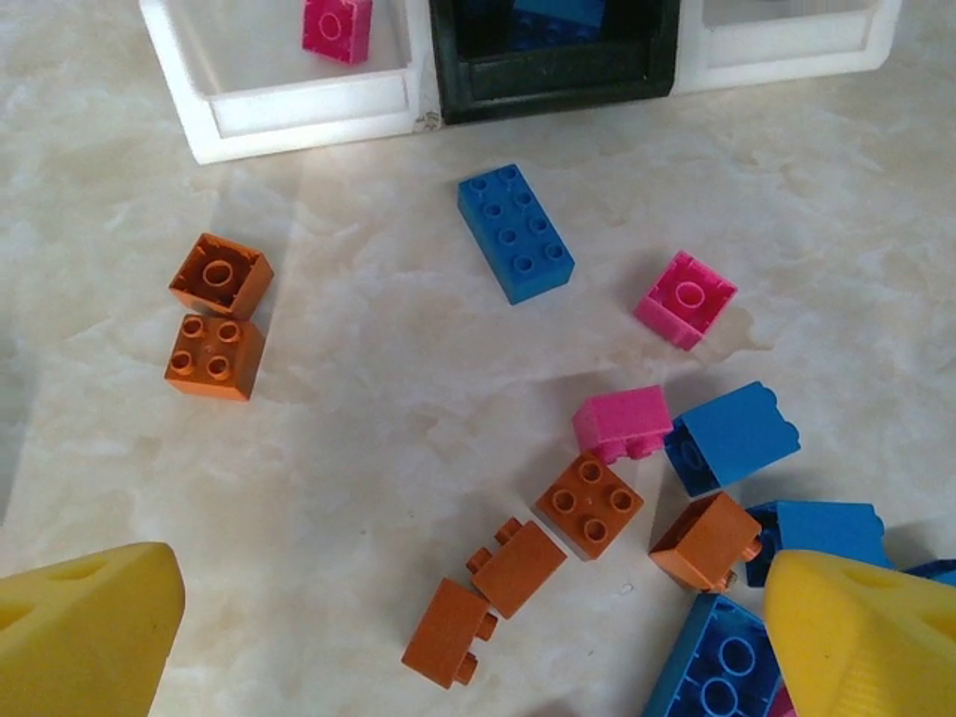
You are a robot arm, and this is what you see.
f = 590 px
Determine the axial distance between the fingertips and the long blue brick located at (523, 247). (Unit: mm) 202
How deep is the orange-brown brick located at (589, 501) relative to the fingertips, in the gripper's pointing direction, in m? 0.117
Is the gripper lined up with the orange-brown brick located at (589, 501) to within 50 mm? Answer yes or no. No.
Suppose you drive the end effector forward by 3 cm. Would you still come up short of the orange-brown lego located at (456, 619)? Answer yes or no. Yes.
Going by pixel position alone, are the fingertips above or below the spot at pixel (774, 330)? Below.
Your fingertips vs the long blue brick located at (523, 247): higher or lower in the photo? Lower.
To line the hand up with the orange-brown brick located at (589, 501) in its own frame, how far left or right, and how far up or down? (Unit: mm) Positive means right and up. (47, -80)
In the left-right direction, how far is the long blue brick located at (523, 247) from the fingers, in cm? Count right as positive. 2.4
